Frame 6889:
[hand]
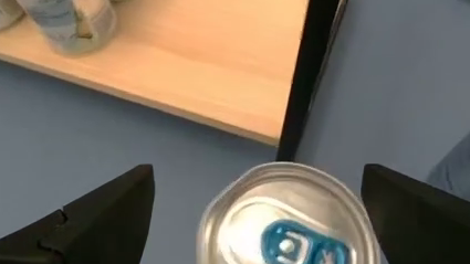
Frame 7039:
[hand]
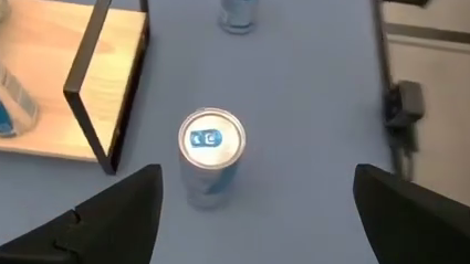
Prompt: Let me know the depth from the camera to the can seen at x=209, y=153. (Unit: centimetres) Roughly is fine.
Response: From the look of it, the can seen at x=209, y=153 is 32 cm from the camera.

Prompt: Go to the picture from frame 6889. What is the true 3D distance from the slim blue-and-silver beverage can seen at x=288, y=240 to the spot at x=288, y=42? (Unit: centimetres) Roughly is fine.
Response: The 3D distance between the slim blue-and-silver beverage can seen at x=288, y=240 and the spot at x=288, y=42 comes to 19 cm.

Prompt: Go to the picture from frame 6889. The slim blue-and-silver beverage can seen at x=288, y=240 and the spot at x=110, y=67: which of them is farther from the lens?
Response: Given the slim blue-and-silver beverage can seen at x=288, y=240 and the spot at x=110, y=67, the farther one from the lens is the spot at x=110, y=67.

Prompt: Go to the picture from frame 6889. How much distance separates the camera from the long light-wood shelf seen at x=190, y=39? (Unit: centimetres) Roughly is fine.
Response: The long light-wood shelf seen at x=190, y=39 lies at roughly 29 cm from the camera.

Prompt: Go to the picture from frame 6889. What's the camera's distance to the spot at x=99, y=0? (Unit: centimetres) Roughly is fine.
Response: Looking through the camera, the spot at x=99, y=0 is about 26 cm away.

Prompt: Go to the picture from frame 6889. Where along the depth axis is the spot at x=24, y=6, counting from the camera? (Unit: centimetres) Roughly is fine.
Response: The spot at x=24, y=6 has a depth from the camera of 24 cm.

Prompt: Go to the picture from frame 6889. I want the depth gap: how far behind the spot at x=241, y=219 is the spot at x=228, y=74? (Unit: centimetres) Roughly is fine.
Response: The spot at x=228, y=74 sits deeper in the scene than the spot at x=241, y=219, by 14 cm.

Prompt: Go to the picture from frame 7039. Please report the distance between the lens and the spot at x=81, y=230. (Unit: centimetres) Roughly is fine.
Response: The depth of the spot at x=81, y=230 is 7 cm.

